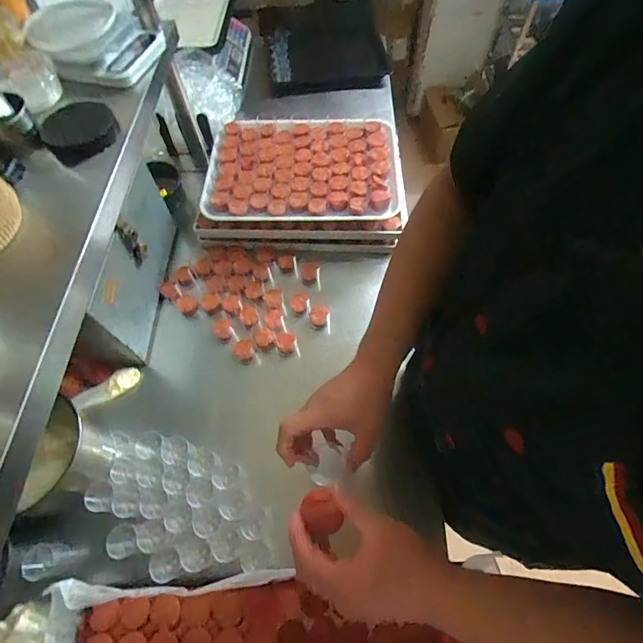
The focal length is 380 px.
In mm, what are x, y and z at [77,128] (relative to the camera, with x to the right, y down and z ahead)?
(-359, -285, 555)

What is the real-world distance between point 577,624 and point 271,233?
73.2 centimetres

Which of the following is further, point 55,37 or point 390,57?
point 390,57

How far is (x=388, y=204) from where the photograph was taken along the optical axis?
0.773m

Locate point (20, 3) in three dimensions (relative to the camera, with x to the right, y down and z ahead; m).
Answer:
(-0.567, -0.600, 0.706)

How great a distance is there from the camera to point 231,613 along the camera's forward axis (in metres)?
0.550

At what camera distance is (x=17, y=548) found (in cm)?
57.1

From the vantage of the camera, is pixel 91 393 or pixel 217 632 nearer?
pixel 217 632

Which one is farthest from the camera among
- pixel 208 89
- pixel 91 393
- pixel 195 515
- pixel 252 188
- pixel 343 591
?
pixel 208 89

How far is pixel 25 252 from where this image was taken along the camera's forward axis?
52.5cm

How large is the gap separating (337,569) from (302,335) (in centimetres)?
47.7

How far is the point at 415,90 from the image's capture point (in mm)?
1949

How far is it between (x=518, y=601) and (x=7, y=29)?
103.2cm

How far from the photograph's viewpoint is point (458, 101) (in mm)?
1919

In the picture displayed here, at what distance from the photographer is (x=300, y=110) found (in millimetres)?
1074

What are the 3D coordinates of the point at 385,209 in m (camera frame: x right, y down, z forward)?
(0.129, -0.227, 0.768)

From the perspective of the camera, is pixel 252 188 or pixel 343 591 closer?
pixel 343 591

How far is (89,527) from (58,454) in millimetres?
137

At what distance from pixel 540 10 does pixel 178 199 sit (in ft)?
5.407

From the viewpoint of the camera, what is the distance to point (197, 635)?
1.766ft

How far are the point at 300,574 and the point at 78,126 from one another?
25.68 inches

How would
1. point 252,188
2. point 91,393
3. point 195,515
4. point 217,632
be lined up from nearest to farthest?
point 217,632, point 195,515, point 91,393, point 252,188

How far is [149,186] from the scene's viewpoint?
0.823 meters
